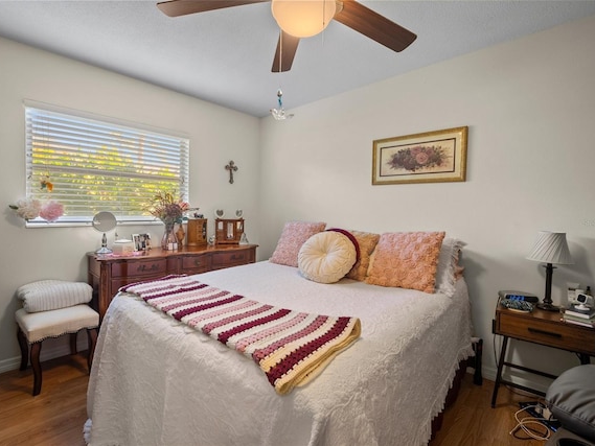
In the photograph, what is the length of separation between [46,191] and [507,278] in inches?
145

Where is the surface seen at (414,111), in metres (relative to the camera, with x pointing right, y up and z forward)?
(1.03, 0.99, 2.65)

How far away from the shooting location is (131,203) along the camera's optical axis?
9.33 ft

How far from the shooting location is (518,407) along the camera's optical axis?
6.52 feet

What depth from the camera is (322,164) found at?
10.8ft

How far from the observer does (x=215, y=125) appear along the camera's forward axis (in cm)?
347

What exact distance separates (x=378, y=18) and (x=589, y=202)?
5.86 feet

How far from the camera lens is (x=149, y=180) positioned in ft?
9.75

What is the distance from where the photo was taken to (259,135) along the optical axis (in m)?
3.98

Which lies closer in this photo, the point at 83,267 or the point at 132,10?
the point at 132,10

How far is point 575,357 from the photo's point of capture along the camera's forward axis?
2035 mm

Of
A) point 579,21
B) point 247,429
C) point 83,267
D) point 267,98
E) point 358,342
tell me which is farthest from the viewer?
point 267,98

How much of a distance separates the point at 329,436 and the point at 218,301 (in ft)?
3.02

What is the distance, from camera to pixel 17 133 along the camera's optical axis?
7.16 feet

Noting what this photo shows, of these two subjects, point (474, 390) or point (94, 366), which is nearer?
point (94, 366)

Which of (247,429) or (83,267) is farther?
(83,267)

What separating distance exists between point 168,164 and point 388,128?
7.45 feet

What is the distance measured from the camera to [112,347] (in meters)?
1.54

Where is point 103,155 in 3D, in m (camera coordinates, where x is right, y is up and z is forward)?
(-1.80, 0.63, 2.64)

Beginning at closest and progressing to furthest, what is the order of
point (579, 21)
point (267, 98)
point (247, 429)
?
point (247, 429), point (579, 21), point (267, 98)

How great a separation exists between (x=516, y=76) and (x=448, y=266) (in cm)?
146

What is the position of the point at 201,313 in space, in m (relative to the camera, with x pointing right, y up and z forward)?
(-0.46, -0.43, 1.37)

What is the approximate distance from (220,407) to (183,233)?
2.38 metres
